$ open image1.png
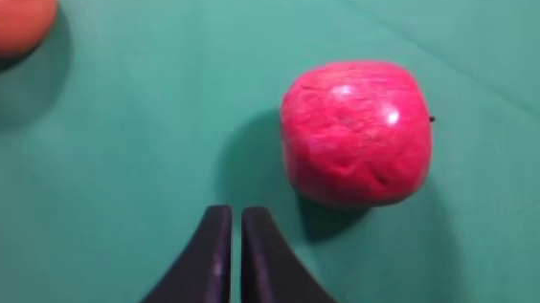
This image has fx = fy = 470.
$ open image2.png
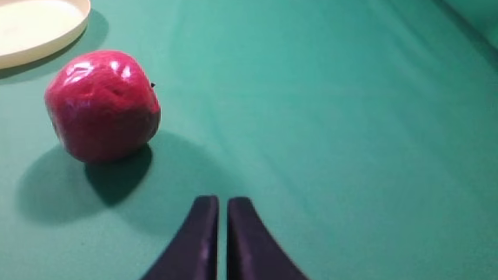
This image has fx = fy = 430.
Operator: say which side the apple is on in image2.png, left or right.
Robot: left
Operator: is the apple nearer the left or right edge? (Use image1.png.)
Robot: right
